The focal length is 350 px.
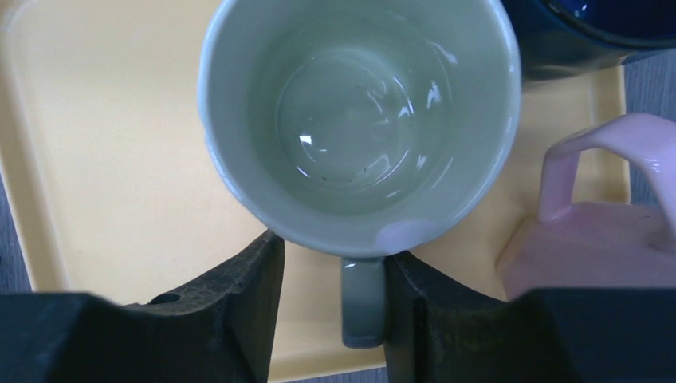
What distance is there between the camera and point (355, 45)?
134mm

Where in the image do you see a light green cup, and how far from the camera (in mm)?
[359, 120], 146 mm

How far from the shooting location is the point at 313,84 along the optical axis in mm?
143

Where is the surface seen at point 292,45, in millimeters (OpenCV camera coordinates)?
(-15, -54, 125)

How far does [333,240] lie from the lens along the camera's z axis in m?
0.096

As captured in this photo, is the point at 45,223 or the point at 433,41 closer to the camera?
the point at 433,41

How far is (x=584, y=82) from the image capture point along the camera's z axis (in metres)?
0.181

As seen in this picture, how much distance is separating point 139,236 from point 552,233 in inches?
7.85

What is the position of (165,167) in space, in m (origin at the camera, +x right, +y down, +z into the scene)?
(-0.089, -0.015, 0.181)

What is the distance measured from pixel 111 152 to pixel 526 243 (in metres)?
0.209

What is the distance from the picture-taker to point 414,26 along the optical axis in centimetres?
11.3

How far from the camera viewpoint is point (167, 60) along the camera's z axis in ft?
0.575

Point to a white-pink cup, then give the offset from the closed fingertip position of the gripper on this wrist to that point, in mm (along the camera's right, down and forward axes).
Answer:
(607, 232), offset (96, -6, -33)

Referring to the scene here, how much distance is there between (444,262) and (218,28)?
0.520 ft

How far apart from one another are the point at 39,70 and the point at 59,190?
0.202ft

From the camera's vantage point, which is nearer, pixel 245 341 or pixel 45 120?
pixel 245 341

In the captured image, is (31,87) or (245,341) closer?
(245,341)

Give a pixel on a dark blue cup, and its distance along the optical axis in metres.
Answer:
(575, 32), 0.100 metres

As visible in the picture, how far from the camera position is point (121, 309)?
42 millimetres

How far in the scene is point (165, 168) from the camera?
7.14 inches
